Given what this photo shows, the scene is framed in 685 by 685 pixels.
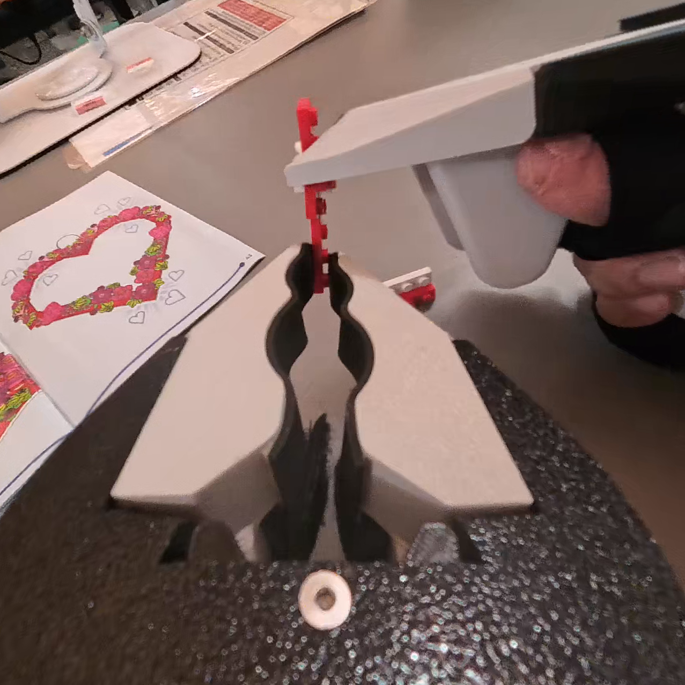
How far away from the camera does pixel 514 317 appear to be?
193 millimetres

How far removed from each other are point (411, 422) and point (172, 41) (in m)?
0.478

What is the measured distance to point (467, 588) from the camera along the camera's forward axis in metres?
0.055

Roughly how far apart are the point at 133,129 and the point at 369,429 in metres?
0.357

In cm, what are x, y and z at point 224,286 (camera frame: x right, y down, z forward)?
(-6.4, -3.2, 22.7)

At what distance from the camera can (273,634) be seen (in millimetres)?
50

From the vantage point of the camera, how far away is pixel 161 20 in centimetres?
43.6

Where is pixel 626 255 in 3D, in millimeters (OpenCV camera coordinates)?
(76, -24, 118)

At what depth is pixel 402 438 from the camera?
7.6 cm

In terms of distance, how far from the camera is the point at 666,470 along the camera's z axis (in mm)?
156

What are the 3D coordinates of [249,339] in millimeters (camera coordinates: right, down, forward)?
(-21, -1, 95)

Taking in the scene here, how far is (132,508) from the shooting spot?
0.213 feet

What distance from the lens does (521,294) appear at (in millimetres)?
198

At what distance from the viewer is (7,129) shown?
0.352 meters

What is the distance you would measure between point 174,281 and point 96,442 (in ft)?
0.580
